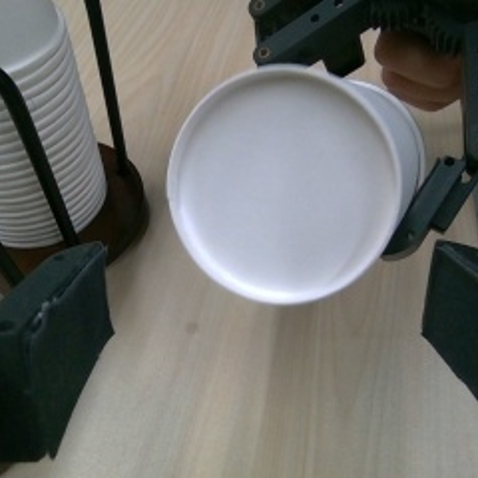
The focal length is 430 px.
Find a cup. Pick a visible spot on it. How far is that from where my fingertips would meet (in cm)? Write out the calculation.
Where the fingertips would meet: at (262, 267), depth ≈ 11.4 cm
Cup: at (297, 160), depth ≈ 9.8 cm
Forward = object depth - fingertip depth = 9.8 - 11.4 = -1.6 cm
Right of the fingertips ≈ 0.7 cm
Down from the fingertips ≈ -2.5 cm
Straight-line distance = sqrt(forward^2 + right^2 + down^2) = sqrt((-1.6)^2 + 0.7^2 + (-2.5)^2) = 3.0 cm
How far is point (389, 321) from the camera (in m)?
0.225
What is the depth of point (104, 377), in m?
0.201
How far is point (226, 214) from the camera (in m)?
0.106
